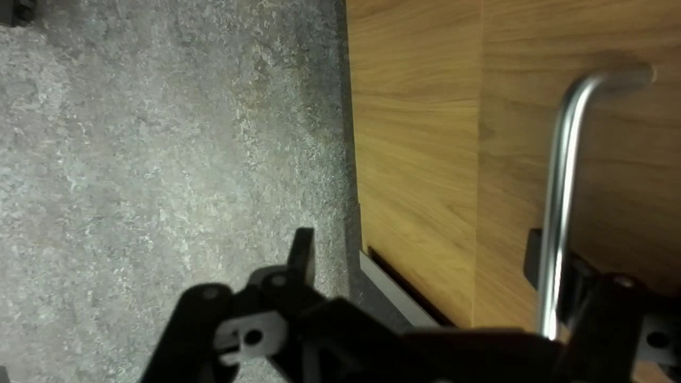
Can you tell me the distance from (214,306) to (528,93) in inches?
14.31

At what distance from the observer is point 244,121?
0.805 meters

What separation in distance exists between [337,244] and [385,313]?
241 mm

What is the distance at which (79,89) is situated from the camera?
69.0 cm

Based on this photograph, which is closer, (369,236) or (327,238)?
(369,236)

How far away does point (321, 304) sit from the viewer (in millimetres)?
98

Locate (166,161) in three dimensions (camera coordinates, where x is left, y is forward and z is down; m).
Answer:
(0.348, 0.773, -0.061)

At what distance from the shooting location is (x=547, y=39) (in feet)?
1.122

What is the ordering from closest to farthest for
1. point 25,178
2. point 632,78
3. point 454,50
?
point 632,78 < point 454,50 < point 25,178

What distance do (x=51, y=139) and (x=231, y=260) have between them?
0.407 m

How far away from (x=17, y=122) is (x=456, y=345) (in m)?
0.837

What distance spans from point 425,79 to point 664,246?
1.111ft

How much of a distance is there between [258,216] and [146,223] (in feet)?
0.735

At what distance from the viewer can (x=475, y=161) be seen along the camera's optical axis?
461 mm

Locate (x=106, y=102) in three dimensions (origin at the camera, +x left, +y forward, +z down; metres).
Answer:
(0.428, 0.710, -0.163)

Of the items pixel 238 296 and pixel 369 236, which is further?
pixel 369 236

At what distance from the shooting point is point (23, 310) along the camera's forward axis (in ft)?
2.477

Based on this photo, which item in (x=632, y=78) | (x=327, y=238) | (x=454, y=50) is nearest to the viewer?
(x=632, y=78)

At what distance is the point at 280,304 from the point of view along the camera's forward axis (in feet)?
0.345

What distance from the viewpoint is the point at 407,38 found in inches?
21.83

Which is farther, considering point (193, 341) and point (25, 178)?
point (25, 178)

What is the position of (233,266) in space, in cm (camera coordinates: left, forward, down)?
(24.5, 88.4, 16.9)

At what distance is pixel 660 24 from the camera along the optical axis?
0.841 ft
